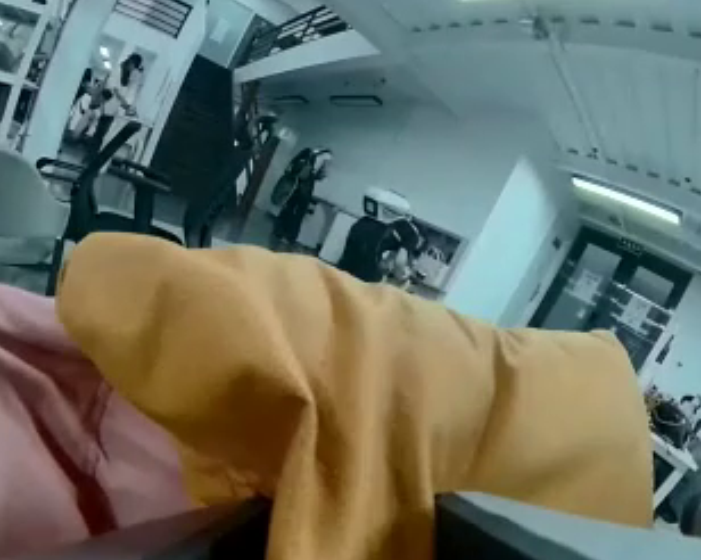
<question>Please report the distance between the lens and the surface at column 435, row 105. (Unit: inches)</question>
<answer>Its depth is about 166.9 inches.</answer>
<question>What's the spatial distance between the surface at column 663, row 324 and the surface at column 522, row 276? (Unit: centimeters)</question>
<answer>~217.4 centimeters</answer>
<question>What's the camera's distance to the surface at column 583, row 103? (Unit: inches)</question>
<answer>105.4 inches.</answer>
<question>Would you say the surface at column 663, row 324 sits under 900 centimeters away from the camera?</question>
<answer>yes</answer>
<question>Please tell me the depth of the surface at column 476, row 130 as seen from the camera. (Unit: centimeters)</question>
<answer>Around 378.7 centimeters.</answer>
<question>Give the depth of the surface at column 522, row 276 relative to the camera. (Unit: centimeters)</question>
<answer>About 444.3 centimeters.</answer>
